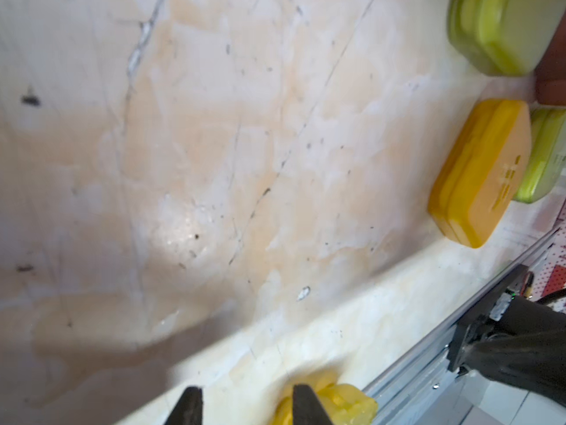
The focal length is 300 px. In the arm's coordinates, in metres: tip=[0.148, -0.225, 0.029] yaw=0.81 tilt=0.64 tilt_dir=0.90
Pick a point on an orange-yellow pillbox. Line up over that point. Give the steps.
Orange-yellow pillbox: at (482, 174)
Where the gripper would land: (210, 358)
Offset right in the image ≈ 0.157 m
Offset up in the image ≈ 0.047 m
Image right, in the arm's axes = (cos(yaw), sin(yaw)) = (cos(0.81), sin(0.81)) = (0.689, 0.724)
Image up, in the arm's axes = (-sin(yaw), cos(yaw)) = (-0.724, 0.689)
Move = offset right × image right + offset up × image up = 0.157 × (0.689, 0.724) + 0.047 × (-0.724, 0.689) = (0.074, 0.146) m
Target = tip + move = (0.148, -0.225) + (0.074, 0.146) = (0.222, -0.079) m
Length of the move = √(0.074² + 0.146²) = 0.164 m
Lined up to begin with (within 0.02 m)? 0.164 ≥ 0.02, so no
